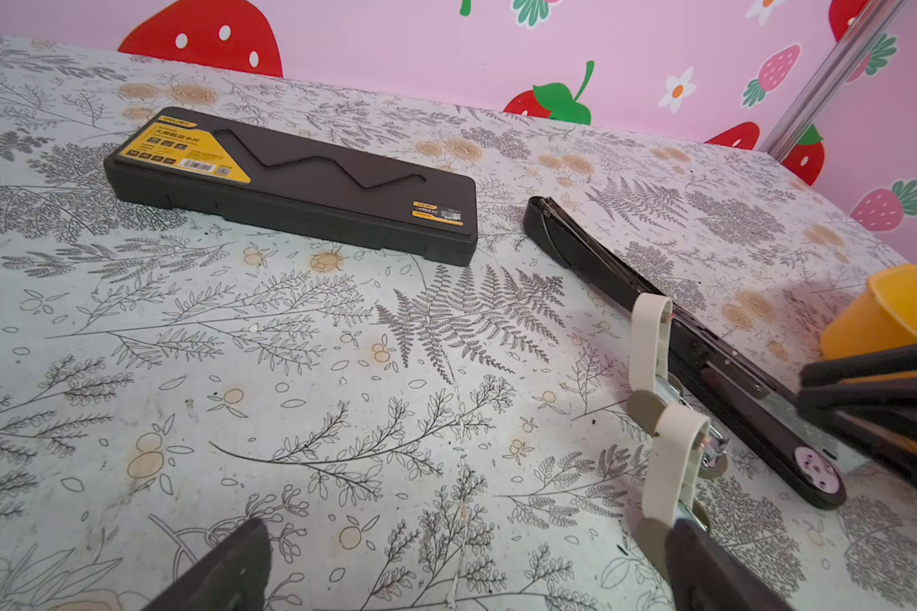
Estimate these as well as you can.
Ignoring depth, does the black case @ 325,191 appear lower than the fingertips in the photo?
no
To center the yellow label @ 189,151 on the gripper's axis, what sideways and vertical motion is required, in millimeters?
192 mm to the left, 55 mm up
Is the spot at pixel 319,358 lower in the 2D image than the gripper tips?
no
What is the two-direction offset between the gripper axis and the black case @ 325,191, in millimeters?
102 mm to the left, 29 mm up
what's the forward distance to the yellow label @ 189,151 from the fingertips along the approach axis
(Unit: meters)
0.238 m
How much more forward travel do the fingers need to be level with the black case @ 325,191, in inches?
9.3 in
